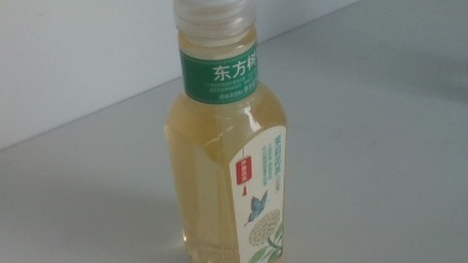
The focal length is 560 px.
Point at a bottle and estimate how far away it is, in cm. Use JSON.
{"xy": [228, 119], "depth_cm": 29.1}
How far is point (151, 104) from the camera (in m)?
0.561
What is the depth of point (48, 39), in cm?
48.7
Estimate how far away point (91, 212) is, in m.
0.459
